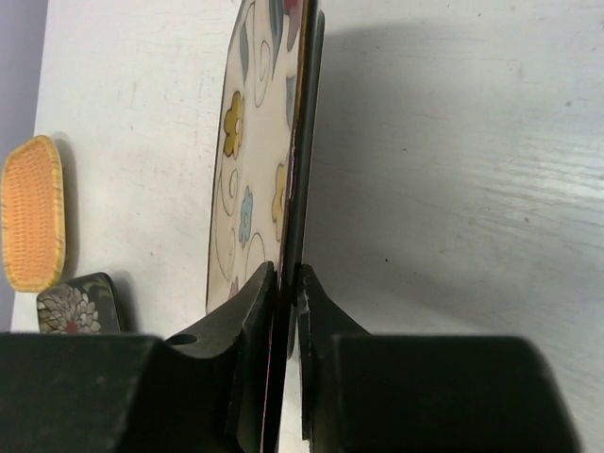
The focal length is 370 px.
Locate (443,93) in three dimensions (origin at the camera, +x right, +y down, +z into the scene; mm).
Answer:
(76, -75, 199)

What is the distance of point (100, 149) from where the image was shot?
420mm

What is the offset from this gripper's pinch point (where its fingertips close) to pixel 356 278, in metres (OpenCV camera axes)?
(0.040, 0.013, 0.081)

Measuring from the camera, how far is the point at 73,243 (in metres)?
0.463

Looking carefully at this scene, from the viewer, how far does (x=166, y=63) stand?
0.345m

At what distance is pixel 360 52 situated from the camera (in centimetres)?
22.7

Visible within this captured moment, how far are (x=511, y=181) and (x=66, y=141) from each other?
510 millimetres

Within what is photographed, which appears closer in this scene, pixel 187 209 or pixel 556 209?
pixel 556 209

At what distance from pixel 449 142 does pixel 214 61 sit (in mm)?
209

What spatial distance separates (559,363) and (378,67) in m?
0.183

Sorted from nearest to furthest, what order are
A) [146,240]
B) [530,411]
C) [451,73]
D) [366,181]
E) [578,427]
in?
[530,411] < [578,427] < [451,73] < [366,181] < [146,240]

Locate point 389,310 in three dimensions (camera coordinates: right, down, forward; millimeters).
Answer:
(51, 46, 218)

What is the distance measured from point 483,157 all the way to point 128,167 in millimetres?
338

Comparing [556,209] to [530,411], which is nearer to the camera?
[530,411]

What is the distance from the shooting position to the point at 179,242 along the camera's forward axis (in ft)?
1.096

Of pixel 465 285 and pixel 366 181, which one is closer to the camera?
pixel 465 285

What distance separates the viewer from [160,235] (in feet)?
1.151

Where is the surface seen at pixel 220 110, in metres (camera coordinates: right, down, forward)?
(-0.067, -0.099, 0.302)

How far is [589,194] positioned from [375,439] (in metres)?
0.184

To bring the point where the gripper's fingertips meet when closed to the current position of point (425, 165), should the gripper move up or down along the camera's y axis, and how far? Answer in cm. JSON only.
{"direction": "up", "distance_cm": 5.3}

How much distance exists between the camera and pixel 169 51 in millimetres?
342

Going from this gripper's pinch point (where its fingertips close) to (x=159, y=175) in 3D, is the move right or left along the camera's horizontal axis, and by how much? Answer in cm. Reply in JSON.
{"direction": "left", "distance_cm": 13.1}

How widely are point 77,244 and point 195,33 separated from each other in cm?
29.7

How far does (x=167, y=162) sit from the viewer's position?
13.54 inches

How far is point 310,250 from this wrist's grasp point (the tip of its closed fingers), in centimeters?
10.2

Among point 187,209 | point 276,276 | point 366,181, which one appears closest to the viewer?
point 276,276

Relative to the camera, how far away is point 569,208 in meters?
0.167
